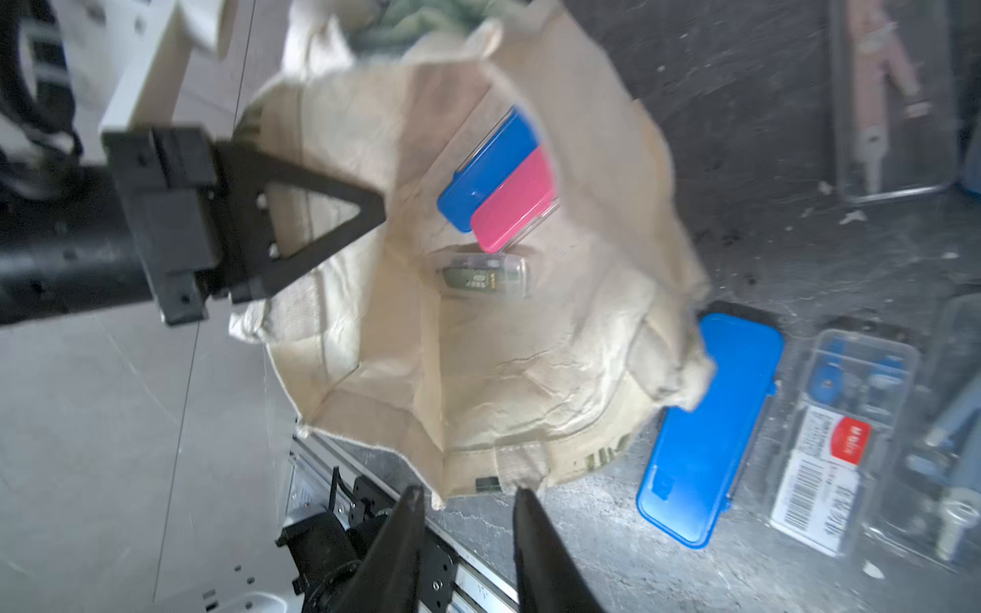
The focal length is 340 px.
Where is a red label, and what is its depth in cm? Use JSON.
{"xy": [849, 439], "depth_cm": 21.7}
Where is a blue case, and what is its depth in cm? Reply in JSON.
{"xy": [696, 458], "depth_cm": 25.3}
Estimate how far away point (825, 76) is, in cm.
24.2
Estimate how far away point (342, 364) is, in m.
0.229
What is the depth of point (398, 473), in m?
0.463
